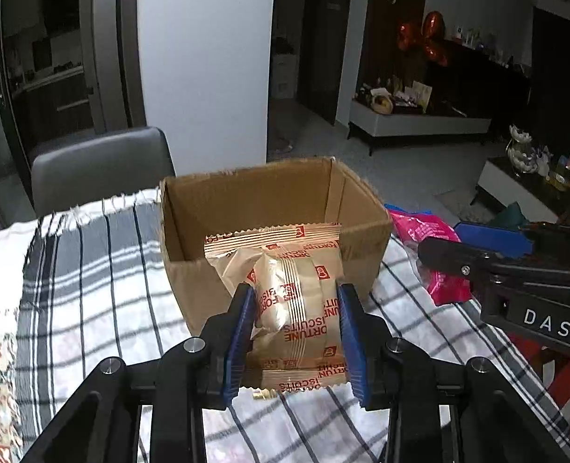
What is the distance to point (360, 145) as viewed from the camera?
8.097ft

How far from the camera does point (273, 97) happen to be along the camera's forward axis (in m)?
3.26

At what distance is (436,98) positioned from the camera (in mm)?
2416

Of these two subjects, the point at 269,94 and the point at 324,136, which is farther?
the point at 324,136

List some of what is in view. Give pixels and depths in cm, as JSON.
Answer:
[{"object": "checked desk", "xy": [79, 275], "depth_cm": 38.4}, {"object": "gold biscuit packet", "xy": [298, 312], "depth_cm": 10.6}]

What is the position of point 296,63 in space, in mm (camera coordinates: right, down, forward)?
(122, -2021, 3046)

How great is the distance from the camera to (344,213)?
395 millimetres

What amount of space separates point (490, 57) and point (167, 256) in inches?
153.40

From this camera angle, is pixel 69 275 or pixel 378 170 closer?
pixel 69 275

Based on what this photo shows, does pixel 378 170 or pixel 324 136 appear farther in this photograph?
pixel 324 136

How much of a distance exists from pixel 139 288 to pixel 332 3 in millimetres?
3031

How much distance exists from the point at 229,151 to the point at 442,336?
4.342ft

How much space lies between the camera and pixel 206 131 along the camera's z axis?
129.8 cm

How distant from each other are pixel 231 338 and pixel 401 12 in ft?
9.19

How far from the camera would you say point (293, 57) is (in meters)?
2.99

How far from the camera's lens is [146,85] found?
1028 mm

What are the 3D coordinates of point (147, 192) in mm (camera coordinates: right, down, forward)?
(-292, -79, 555)

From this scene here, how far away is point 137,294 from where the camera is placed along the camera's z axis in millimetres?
374
